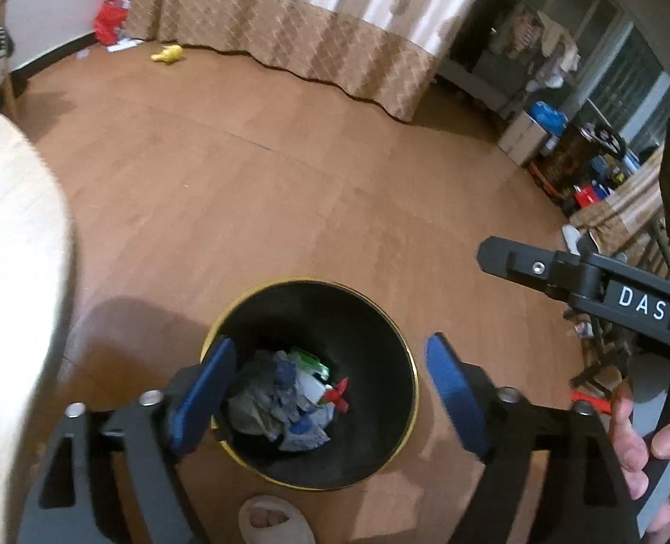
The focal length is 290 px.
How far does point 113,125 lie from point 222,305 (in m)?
0.774

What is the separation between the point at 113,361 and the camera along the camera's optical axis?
1.301 feet

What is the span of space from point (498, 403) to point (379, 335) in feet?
0.992

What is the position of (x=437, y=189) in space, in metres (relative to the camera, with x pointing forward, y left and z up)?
(1.080, -0.412, 0.328)

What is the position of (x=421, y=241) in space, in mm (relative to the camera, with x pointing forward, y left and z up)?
(864, -266, 92)

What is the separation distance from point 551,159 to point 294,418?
2.496m

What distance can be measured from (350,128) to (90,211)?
0.999 m

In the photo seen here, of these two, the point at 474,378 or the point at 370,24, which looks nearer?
the point at 474,378

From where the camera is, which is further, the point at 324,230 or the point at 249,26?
the point at 249,26

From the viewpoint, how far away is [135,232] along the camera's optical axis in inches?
21.18

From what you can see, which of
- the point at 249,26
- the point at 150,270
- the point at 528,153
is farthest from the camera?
the point at 528,153

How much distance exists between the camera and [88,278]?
17.44 inches

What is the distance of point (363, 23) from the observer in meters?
0.991

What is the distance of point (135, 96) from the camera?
2.557 ft

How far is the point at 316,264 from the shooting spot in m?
0.675

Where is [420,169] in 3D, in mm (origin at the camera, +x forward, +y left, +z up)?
(1115, -356, 420)

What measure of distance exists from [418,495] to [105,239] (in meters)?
0.879

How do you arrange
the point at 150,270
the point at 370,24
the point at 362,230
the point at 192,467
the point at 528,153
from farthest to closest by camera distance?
the point at 528,153 → the point at 370,24 → the point at 362,230 → the point at 150,270 → the point at 192,467

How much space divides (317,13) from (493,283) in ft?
4.600

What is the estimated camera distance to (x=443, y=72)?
213.3 cm

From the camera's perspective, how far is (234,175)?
73.3cm

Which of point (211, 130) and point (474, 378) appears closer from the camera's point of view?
point (474, 378)

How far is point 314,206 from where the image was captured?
30.50 inches
